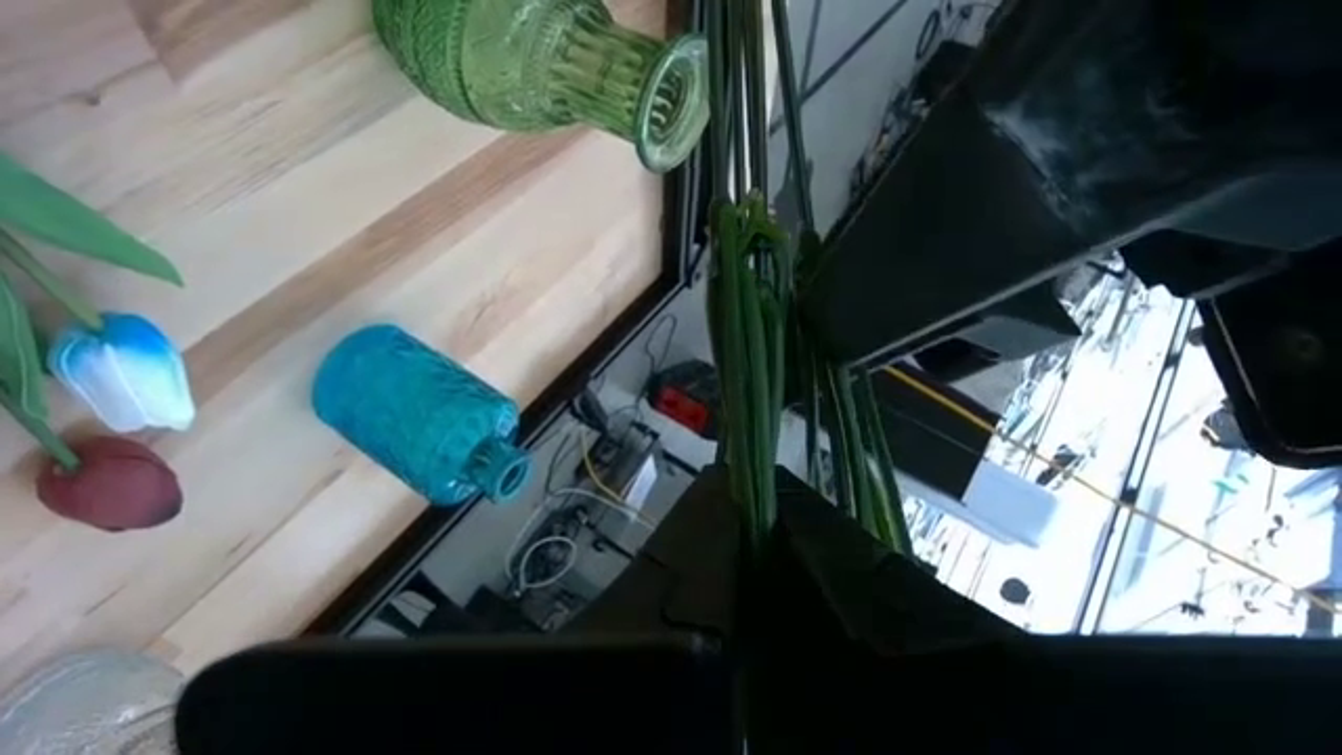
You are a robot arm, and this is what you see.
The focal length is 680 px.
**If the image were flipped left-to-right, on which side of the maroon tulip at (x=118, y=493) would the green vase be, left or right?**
Left.

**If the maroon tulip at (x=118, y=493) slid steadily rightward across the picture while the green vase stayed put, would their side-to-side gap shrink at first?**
Yes.

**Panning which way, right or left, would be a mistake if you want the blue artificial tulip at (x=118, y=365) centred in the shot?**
Right.

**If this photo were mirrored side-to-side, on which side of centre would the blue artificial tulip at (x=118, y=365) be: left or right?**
Right.

